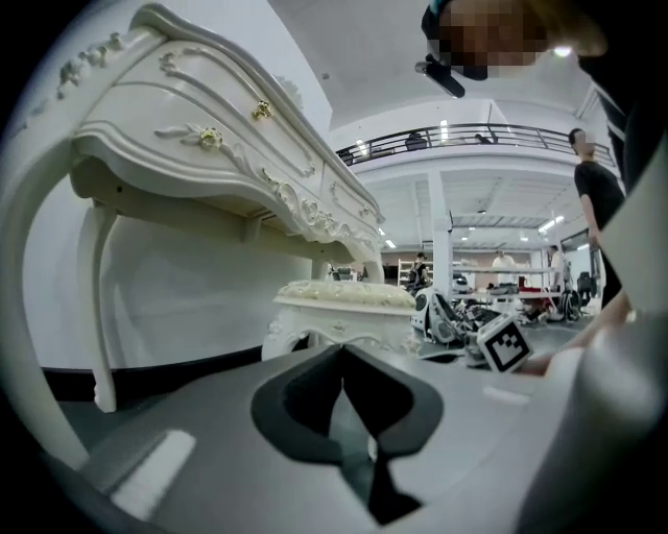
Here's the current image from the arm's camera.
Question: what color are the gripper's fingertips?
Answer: The gripper's fingertips are black.

Question: camera to the surface at <432, 328> distance pls
Answer: 102.3 cm

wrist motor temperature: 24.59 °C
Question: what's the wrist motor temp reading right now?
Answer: The wrist motor is reading 24.59 °C.

Question: which is nearer, the stool at <339, 312> or the surface at <474, 310>
Answer: the stool at <339, 312>

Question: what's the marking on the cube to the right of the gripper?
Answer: a blocky black-and-white fiducial-style pattern

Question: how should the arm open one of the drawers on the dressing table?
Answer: Grip the ornate knob gently and pull straight out, keeping clear of the carved trim.

Question: how far away is the surface at <271, 263> from the camera in this shot
Answer: 68.1 cm

Question: Depth reading at the surface at <440, 219>?
Answer: 209.1 cm

